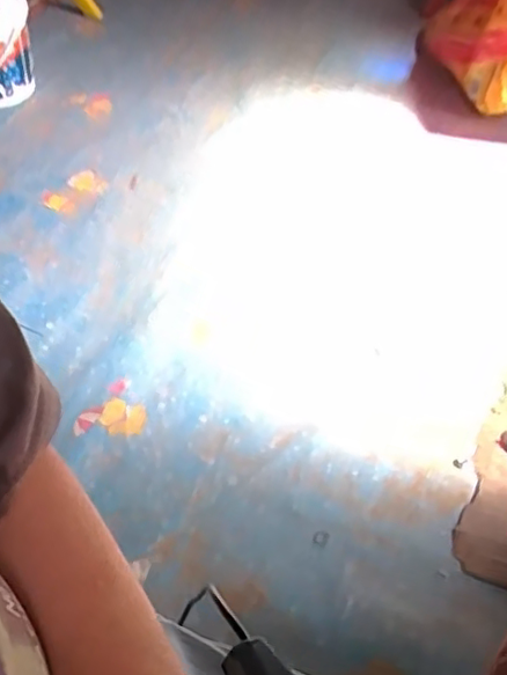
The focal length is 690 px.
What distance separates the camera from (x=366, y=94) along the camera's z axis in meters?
1.664

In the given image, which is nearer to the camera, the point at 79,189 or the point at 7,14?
the point at 79,189

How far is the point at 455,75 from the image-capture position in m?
1.699

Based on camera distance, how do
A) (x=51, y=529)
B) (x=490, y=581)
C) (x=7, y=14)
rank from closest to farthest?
1. (x=51, y=529)
2. (x=490, y=581)
3. (x=7, y=14)

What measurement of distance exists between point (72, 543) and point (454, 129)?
58.07 inches

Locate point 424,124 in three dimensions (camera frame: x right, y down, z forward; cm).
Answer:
(34.1, -41.8, 161.7)

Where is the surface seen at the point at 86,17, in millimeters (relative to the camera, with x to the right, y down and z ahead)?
(-465, -835, 2044)

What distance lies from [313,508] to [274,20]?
5.946 ft

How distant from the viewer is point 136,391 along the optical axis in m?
1.096

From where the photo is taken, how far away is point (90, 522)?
29.2 centimetres

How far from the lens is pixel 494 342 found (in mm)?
1879

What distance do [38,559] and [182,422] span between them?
0.804 meters

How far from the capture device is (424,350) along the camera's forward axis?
1.970 meters

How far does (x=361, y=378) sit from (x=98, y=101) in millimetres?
1024

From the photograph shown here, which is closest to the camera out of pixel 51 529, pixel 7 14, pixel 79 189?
pixel 51 529

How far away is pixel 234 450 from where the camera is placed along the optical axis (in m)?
1.008

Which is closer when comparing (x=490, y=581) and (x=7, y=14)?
(x=490, y=581)

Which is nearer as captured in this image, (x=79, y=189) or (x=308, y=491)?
(x=308, y=491)

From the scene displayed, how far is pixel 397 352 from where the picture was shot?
2019 millimetres

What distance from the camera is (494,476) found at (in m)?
0.997

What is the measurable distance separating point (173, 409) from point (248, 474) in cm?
18.7

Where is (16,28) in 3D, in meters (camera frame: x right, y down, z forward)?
(-0.509, -0.634, 1.576)

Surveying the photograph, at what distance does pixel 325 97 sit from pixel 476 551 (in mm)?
1177
